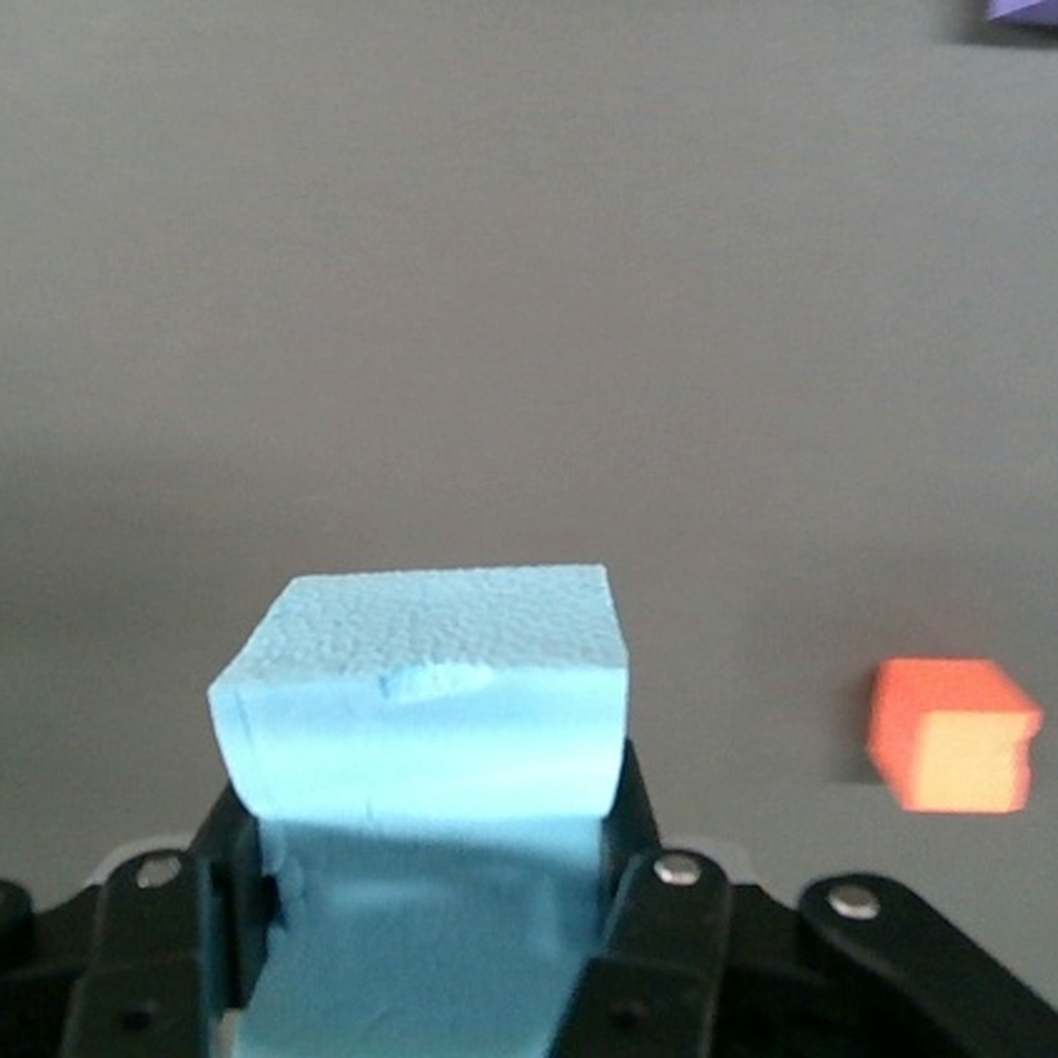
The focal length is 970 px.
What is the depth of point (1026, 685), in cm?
57.7
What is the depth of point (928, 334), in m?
0.523
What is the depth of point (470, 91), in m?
0.495
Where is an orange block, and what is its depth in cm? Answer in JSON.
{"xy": [956, 720], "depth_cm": 51.8}
